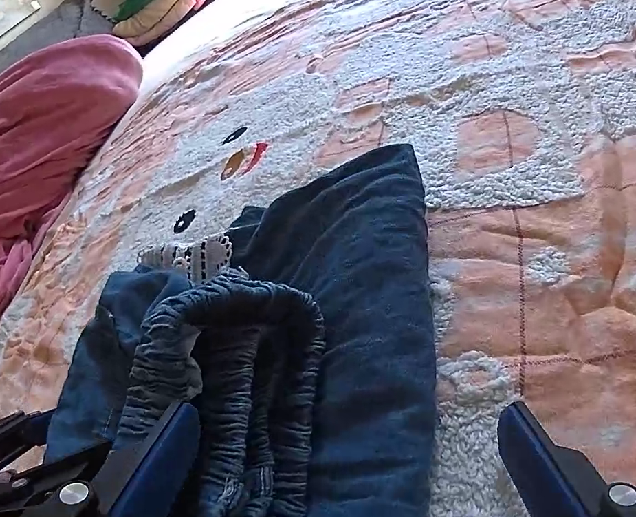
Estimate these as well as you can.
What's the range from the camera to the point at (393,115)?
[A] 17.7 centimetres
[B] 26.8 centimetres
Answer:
[B] 26.8 centimetres
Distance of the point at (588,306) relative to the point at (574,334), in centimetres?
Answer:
1.2 centimetres.
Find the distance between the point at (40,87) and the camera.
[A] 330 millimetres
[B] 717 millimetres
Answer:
[B] 717 millimetres
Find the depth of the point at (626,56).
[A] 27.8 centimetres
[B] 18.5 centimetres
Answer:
[B] 18.5 centimetres
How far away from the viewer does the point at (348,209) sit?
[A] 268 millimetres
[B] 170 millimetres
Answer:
[B] 170 millimetres
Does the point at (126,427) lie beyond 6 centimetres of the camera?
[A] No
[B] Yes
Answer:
[B] Yes
